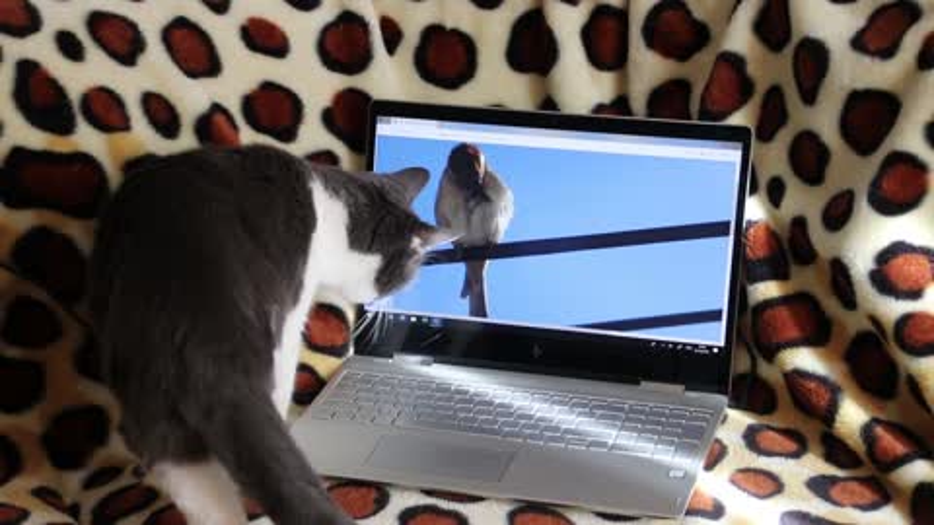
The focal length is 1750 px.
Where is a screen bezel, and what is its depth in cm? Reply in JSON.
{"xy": [559, 341], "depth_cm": 163.6}
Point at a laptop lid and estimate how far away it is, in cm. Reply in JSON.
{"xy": [574, 245], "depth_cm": 162.7}
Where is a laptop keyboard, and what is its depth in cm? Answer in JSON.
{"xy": [518, 415], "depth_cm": 157.2}
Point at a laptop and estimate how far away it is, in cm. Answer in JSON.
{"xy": [549, 312], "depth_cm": 163.4}
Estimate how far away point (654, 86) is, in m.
1.68
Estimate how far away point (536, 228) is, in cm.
163.9
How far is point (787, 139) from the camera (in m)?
1.62
